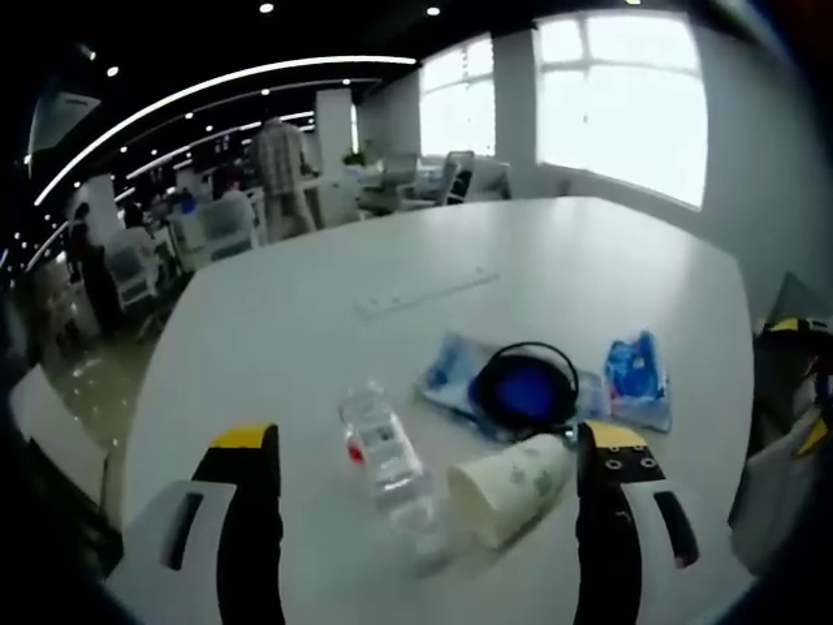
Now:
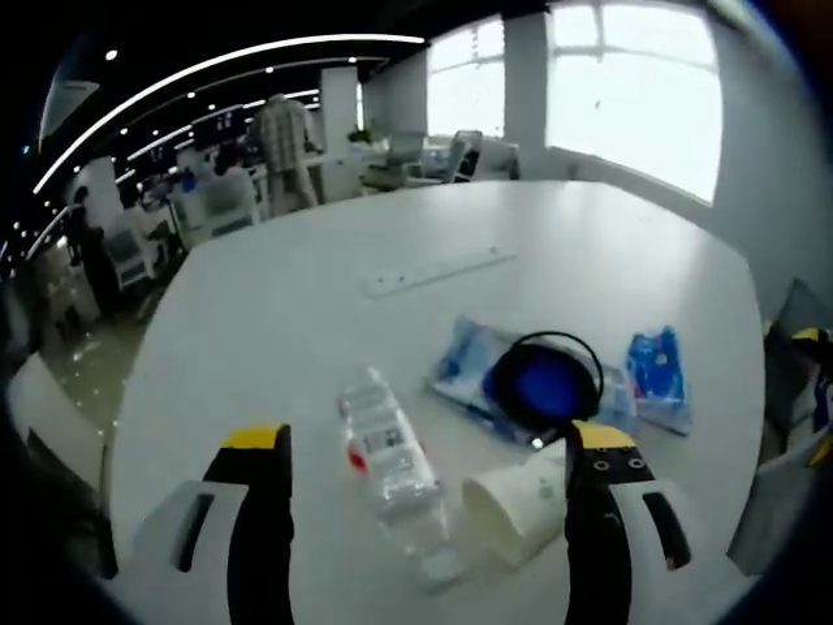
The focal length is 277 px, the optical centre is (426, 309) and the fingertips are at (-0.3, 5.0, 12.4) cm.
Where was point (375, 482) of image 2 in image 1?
[371, 471]
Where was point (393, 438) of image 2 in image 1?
[387, 434]
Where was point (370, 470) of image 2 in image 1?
[367, 461]
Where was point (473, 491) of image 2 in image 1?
[454, 476]
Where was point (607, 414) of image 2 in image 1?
[584, 414]
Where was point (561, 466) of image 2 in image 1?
[541, 458]
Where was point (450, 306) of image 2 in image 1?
[439, 323]
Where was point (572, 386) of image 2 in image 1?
[549, 390]
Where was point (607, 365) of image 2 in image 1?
[583, 370]
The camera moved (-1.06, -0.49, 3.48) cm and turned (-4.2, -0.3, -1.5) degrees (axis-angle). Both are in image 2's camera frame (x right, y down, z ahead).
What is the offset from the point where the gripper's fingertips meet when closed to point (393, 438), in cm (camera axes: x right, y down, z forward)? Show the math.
Same point in image 1: (387, 434)
Lens distortion: small
Without the rotation = (387, 434) rotated by (4.2, 0.3, 1.5) degrees = (387, 409)
Shift in y = 409 - 438 = -29 px
Pixels from centre = 409 - 309 = 100 px
Depth = (focal length * move down - pixels from centre * move ahead) / shift = (277 * (-0.49) - 100 * 3.48) / (-29) = (-135.73 - 348) / (-29) = -483.73 / (-29) = 16.7 cm
Right of the camera ~ -2.2 cm
Down from the camera ~ 8.4 cm
Offset = (right, down, depth) - fingertips = (-2.2, 8.4, 16.7) - (-0.3, 5.0, 12.4) = (-1.9, 3.4, 4.3) cm
Would the fingertips close on that exact spot? no
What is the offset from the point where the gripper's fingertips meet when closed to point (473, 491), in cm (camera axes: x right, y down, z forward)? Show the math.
Same point in image 1: (454, 476)
Lens distortion: too large to triangulate
Estimated depth ~ 14.1 cm
Right of the camera ~ 2.8 cm
Down from the camera ~ 11.1 cm
Offset = (right, down, depth) - fingertips = (2.8, 11.1, 14.1) - (-0.3, 5.0, 12.4) = (3.1, 6.1, 1.7) cm
Would the fingertips close on that exact spot? no
